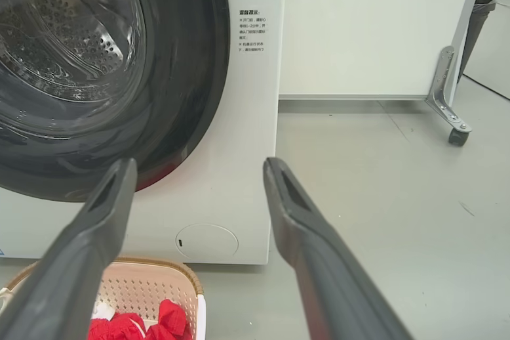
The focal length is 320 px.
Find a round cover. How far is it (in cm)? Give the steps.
Position in the image: (206, 241)
Edges: (177, 243), (238, 243)
Apparent size = 238 - 177 = 61 px
Actual size ≈ 10.5 cm
Depth = focal length * actual size / apparent size = 320 * 10.5 / 61 = 55.1 cm
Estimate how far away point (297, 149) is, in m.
0.969
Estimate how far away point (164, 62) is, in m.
0.373
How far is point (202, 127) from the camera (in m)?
0.402
